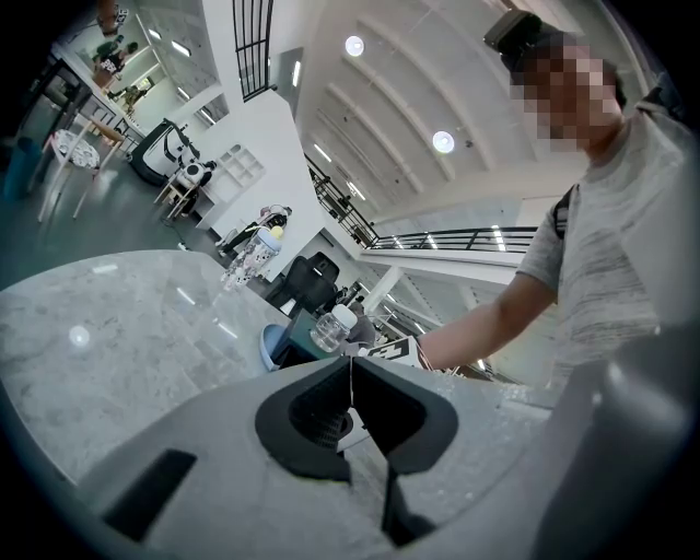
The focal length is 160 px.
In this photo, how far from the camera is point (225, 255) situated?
113.91 inches

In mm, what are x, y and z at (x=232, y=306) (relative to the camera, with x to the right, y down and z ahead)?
(-307, 87, 378)

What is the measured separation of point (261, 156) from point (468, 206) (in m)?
5.15

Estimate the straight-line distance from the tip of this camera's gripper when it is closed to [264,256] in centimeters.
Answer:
42.2

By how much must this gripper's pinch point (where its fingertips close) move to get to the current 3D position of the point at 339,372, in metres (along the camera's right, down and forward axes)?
(-0.014, 0.006, -0.019)

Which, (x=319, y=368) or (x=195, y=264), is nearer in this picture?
(x=319, y=368)

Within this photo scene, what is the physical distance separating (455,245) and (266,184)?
436.0 cm

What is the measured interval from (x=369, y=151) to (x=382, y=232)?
3137 millimetres

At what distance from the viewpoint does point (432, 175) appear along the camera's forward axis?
173.68 inches

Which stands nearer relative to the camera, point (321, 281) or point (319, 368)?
point (319, 368)

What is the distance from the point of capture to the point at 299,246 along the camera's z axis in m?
3.78

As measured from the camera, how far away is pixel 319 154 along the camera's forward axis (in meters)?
5.41

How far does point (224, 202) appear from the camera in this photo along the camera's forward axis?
2.89 meters

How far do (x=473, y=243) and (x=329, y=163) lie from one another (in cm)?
566.8

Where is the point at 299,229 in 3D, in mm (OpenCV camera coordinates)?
(-1167, -1053, 3698)

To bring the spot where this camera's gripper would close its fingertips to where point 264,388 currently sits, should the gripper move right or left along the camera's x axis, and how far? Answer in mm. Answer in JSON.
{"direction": "left", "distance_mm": 44}

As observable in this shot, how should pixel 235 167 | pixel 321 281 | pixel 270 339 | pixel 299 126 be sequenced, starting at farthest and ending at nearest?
1. pixel 299 126
2. pixel 235 167
3. pixel 321 281
4. pixel 270 339

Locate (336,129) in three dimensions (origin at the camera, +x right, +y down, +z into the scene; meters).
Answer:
(-0.464, -5.313, 4.895)

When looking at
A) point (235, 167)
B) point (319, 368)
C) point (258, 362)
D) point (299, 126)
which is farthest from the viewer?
point (299, 126)

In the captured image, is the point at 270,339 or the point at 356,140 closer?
the point at 270,339

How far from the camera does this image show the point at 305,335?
0.35 metres

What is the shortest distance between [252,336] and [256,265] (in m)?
0.20

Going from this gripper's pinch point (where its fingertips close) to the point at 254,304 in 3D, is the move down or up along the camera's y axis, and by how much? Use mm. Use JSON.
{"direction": "down", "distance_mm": 48}

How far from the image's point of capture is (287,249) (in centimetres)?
370.2

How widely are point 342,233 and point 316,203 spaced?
1.94m

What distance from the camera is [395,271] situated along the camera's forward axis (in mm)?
3678

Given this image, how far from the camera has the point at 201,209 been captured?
274.4 cm
